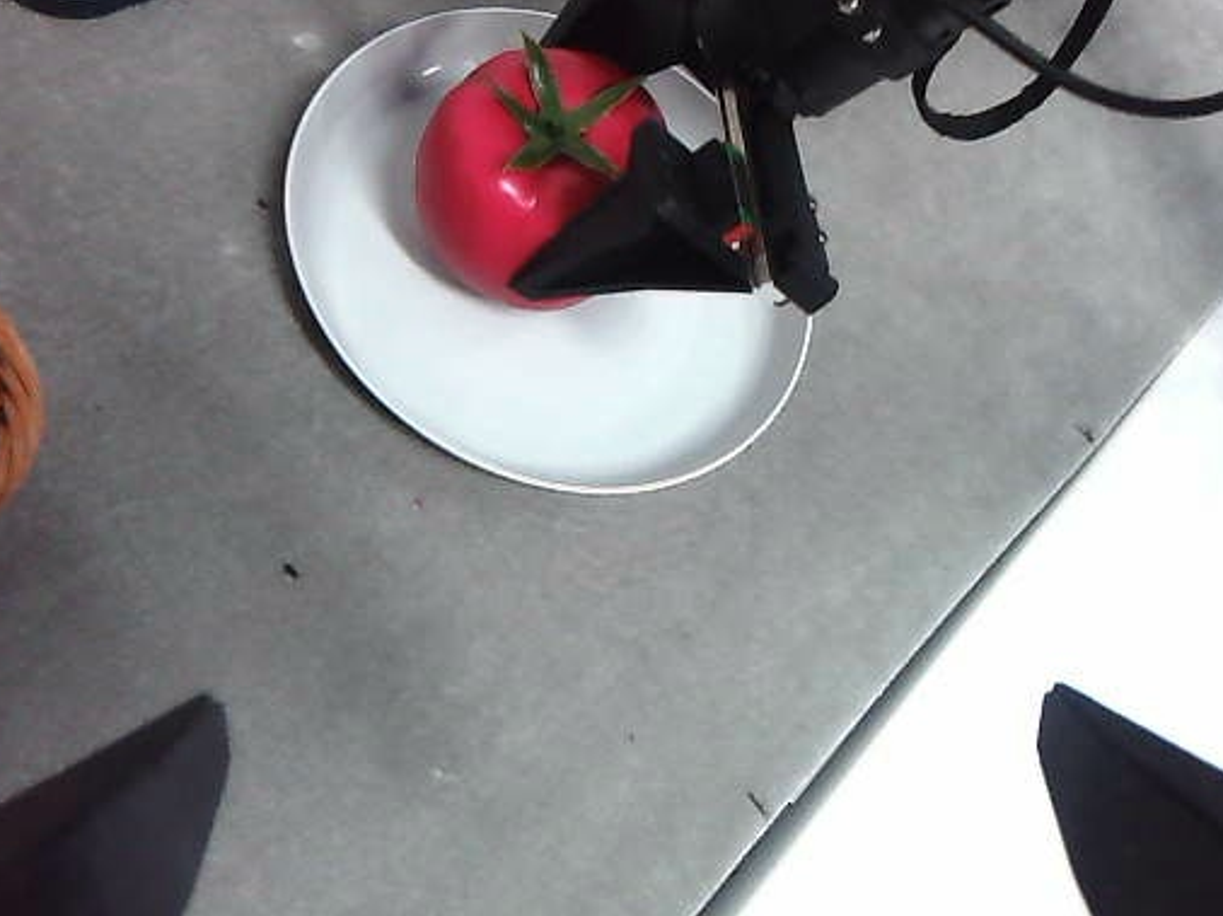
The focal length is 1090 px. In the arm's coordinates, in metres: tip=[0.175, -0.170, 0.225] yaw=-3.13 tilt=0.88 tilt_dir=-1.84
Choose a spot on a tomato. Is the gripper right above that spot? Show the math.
Tomato: pixel (525, 141)
Spot straight below the gripper: (400, 900)
Offset right in the image ≈ 0.007 m
Offset up in the image ≈ 0.203 m
Image right, in the arm's axes = (cos(yaw), sin(yaw)) = (cos(-3.13), sin(-3.13)) = (-1.000, -0.012)
Image up, in the arm's axes = (-sin(yaw), cos(yaw)) = (0.012, -1.000)
Move = offset right × image right + offset up × image up = 0.007 × (-1.000, -0.012) + 0.203 × (0.012, -1.000) = (-0.005, -0.203) m
Goal = tip + move = (0.175, -0.170) + (-0.005, -0.203) = (0.170, -0.373) m
Distance to move = √((-0.005)² + (-0.203)²) = 0.203 m
Lined up (within 0.02 m)? 0.203 ≥ 0.02, so no
